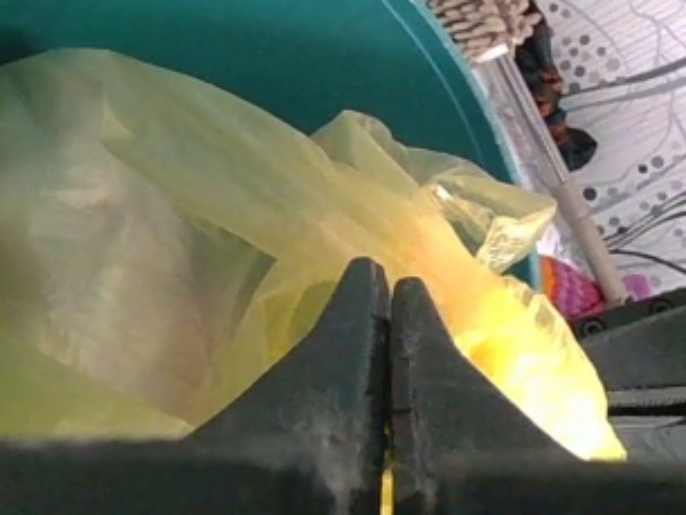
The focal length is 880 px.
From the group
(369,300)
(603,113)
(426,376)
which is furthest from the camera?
(603,113)

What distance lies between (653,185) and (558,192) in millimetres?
129

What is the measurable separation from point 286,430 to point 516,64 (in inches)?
32.54

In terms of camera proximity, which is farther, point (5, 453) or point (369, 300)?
point (369, 300)

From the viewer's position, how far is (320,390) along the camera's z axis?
0.305ft

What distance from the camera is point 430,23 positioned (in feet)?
1.064

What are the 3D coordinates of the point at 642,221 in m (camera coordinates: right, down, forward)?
(0.317, -0.038, 0.904)

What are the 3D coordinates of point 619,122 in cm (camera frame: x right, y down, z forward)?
(28.9, -14.1, 88.6)

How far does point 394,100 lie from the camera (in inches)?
13.54

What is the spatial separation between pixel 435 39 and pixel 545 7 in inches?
24.96

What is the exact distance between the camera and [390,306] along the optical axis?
0.418 ft

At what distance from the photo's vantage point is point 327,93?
35.2 centimetres

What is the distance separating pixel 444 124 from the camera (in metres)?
0.338

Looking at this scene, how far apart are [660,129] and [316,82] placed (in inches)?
23.96

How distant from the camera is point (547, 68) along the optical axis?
2.868ft

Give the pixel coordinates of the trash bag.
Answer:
(64, 253)

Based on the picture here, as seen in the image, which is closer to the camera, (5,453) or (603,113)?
(5,453)

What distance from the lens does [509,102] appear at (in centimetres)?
83.5
